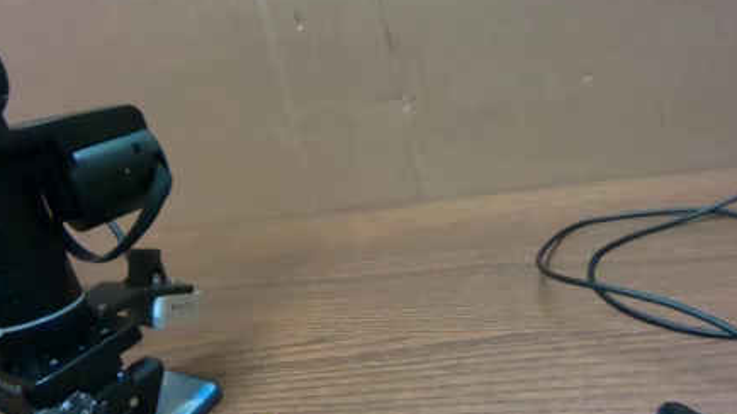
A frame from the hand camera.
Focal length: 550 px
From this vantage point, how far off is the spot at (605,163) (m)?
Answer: 0.571 metres
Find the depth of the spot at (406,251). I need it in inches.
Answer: 21.4 inches
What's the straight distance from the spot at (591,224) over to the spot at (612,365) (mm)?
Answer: 188 millimetres
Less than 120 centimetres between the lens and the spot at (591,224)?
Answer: Yes
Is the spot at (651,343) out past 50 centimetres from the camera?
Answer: No
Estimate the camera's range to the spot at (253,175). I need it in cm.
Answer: 70.9 centimetres
